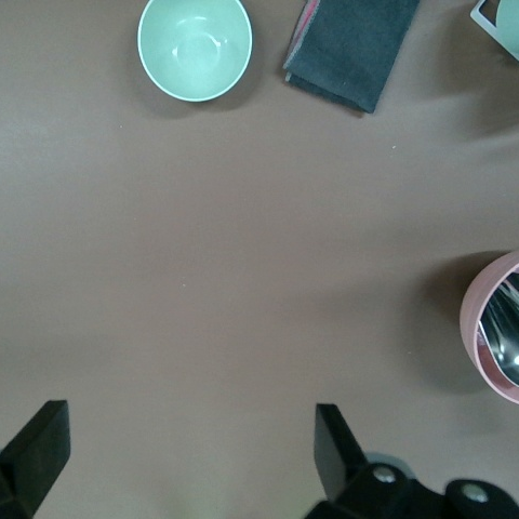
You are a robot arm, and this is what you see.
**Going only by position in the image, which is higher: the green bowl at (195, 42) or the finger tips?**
The green bowl at (195, 42).

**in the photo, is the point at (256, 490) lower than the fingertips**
Yes.

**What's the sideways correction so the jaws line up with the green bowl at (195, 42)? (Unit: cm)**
1.8 cm to the left.

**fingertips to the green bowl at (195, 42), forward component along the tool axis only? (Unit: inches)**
13.6 in.

